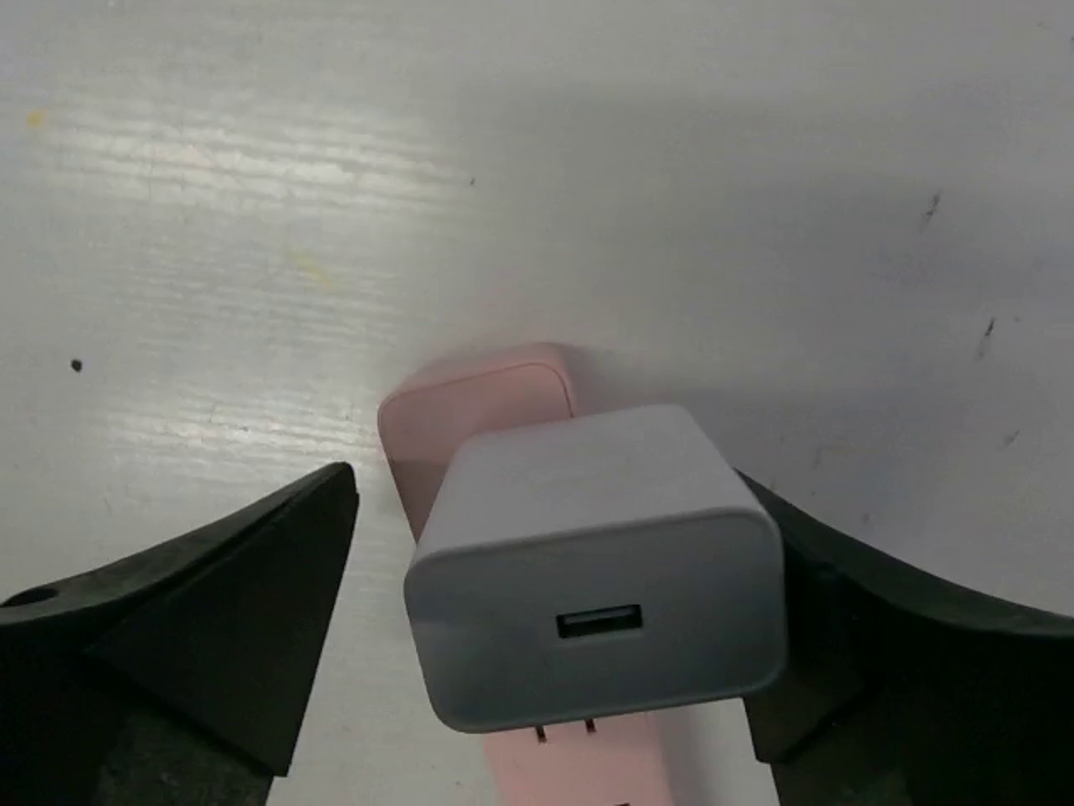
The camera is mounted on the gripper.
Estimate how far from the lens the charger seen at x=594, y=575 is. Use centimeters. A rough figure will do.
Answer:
9cm
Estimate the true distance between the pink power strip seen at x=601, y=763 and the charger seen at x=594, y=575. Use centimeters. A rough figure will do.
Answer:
10cm
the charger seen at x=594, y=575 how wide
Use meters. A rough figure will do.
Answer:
0.05m
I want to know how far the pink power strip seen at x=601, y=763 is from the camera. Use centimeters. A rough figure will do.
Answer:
17cm
